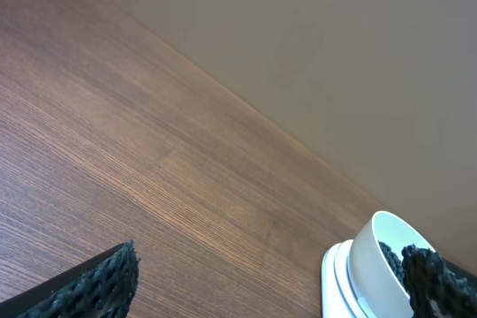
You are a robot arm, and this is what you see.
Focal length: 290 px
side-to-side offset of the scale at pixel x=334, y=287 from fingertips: Right 66 mm.
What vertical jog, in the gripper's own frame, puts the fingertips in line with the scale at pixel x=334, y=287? Down 207 mm.
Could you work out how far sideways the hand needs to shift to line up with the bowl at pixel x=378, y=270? Right 103 mm.
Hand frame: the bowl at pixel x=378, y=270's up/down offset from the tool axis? Down 157 mm.
